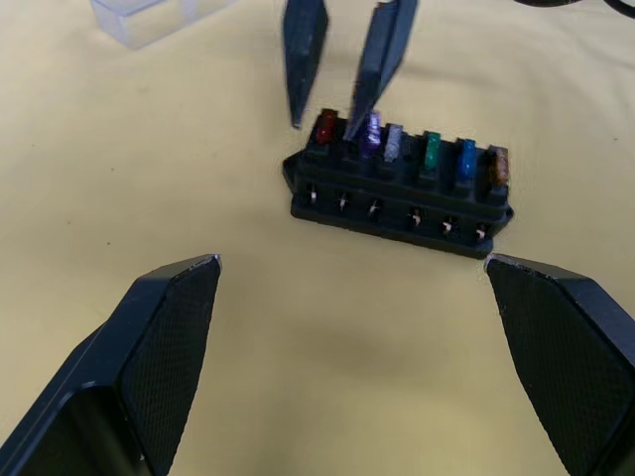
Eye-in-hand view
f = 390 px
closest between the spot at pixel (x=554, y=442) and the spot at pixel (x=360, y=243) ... The spot at pixel (x=554, y=442)
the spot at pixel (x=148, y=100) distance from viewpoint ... 24.3 cm
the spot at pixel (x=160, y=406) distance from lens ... 6.6 cm
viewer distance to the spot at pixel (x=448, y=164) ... 18.1 cm
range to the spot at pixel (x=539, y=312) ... 7.8 cm
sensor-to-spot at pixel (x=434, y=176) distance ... 17.0 cm
